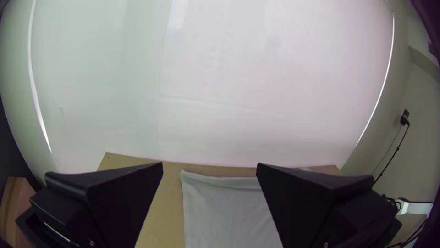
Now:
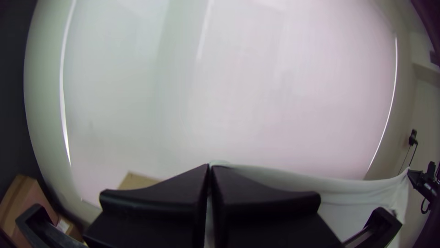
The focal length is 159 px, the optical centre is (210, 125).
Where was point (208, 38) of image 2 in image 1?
[181, 0]
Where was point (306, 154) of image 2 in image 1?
[294, 127]
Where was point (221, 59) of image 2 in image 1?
[196, 23]
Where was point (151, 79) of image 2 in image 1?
[118, 51]
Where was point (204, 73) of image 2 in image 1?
[176, 39]
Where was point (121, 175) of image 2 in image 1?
[100, 158]
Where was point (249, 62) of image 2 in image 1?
[229, 25]
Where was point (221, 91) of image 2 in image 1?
[196, 58]
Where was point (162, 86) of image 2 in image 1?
[130, 58]
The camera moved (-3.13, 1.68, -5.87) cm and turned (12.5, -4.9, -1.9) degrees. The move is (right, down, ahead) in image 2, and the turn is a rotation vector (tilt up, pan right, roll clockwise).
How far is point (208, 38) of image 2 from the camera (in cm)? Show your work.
Match in image 1: (181, 0)
Lens distortion: too large to triangulate
Depth: about 44.1 cm
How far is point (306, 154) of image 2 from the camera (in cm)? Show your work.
Match in image 1: (294, 127)
Lens distortion: too large to triangulate
Depth: about 58.2 cm
